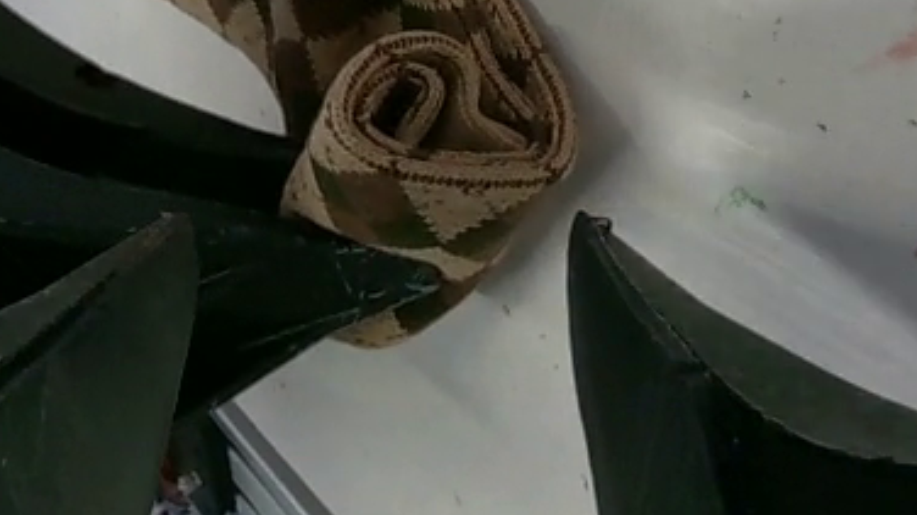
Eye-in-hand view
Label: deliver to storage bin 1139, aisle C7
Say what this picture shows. It shows a rolled-up piece of camouflage-patterned fabric on a white surface, with dark gripper fingers around it.
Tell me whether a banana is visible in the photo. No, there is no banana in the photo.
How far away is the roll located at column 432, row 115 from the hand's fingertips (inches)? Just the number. 1.1
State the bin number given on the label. The bin number is 1139.
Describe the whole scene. A roll of tan, brown and green patterned fabric rests on a white tabletop marked with small specks and faint green and red smudges. Dark, pointed gripper fingers reach in from the left and right. Past the table's edge at the lower left, there is a dim area with some indistinct clutter.
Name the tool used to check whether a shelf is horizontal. A spirit level is used to check whether a shelf is horizontal.
